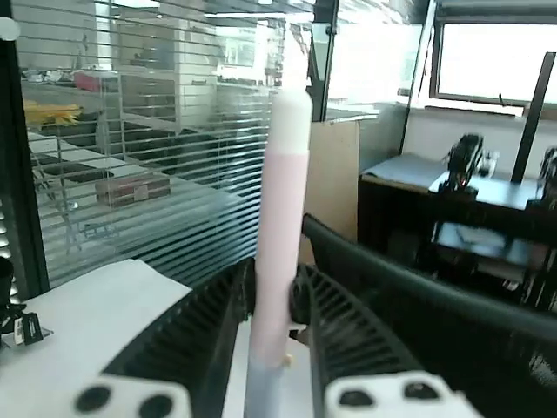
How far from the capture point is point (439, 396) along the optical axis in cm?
7.7

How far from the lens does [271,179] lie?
0.12 m

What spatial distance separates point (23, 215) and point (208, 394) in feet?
2.32

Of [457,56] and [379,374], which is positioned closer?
[379,374]

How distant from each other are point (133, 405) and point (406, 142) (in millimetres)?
2200

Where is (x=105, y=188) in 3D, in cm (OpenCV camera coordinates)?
(-36.5, -4.2, 79.6)

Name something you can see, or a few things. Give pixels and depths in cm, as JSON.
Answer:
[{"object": "pen", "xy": [279, 234], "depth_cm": 12.2}]

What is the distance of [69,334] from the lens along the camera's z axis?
60.2 centimetres

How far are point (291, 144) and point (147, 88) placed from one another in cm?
77.6

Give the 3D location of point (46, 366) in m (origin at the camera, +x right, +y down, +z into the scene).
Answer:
(-0.329, 0.215, 0.539)

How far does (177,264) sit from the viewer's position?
1.01 m

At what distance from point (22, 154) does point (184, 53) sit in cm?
38.8

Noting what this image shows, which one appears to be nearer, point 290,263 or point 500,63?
point 290,263

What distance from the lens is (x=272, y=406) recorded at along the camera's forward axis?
0.14 m

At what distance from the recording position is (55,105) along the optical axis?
2.216 ft

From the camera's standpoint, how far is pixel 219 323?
99 millimetres

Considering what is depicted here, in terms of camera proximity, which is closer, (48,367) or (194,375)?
(194,375)

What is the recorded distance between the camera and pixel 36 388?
0.50 m
